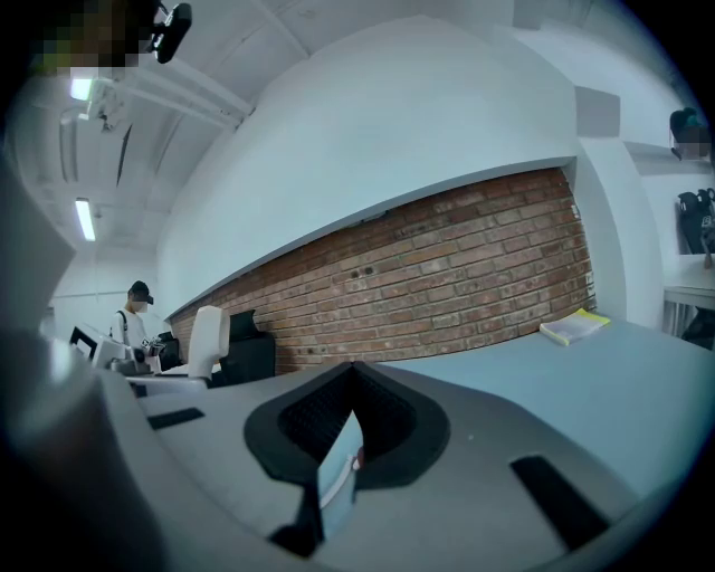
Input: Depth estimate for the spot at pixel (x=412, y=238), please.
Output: 69.0 centimetres.
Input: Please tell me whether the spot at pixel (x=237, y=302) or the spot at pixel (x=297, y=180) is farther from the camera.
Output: The spot at pixel (x=237, y=302).
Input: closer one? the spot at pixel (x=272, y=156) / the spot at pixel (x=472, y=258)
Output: The spot at pixel (x=472, y=258).
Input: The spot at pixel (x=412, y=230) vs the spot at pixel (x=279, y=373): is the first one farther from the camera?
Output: Nope.
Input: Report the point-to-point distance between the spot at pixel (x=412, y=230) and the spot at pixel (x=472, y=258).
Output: 27.2 centimetres.
